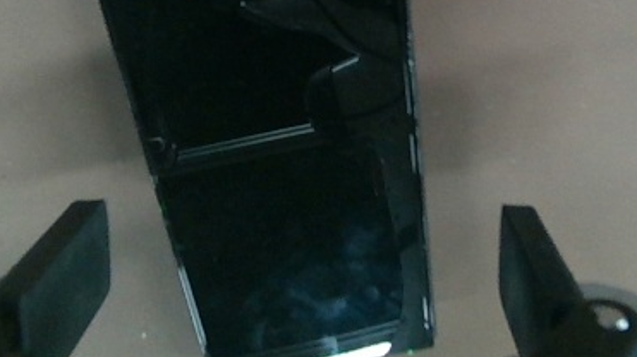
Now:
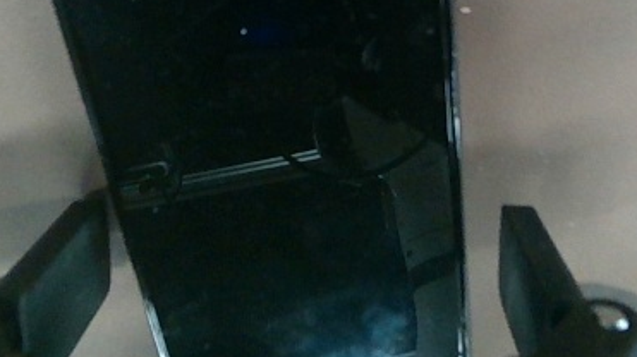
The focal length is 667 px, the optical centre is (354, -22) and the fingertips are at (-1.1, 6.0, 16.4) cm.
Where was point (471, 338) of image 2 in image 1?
[431, 286]
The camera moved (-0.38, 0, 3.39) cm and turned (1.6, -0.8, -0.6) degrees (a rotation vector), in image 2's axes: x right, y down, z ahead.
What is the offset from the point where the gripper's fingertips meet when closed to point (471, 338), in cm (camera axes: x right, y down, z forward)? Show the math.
In image 1: (431, 286)
Lens distortion: small
Without the rotation = (431, 286) rotated by (-1.6, 0.8, 0.6) degrees = (438, 310)
Shift in x = 438 - 471 = -33 px
Pixels from centre = 438 - 354 = 84 px
Depth = (focal length · move right - pixels from centre · move ahead) / shift = (667 · (-0.38) - 84 · 3.39) / (-33) = (-253.46 - 284.76) / (-33) = -538.22 / (-33) = 16.3 cm
Right of the camera = (x - centre x) · depth / focal length = (471 - 354) · 16.3 / 667 = 2.9 cm
Down from the camera = (y - centre y) · depth / focal length = (338 - (-22)) · 16.3 / 667 = 8.8 cm
From the fingertips = (right, down, depth) - fingertips = (2.9, 8.8, 16.3) - (-1.1, 6.0, 16.4) = (4.0, 2.8, -0.1) cm
Would closing now pinch that exact spot? no
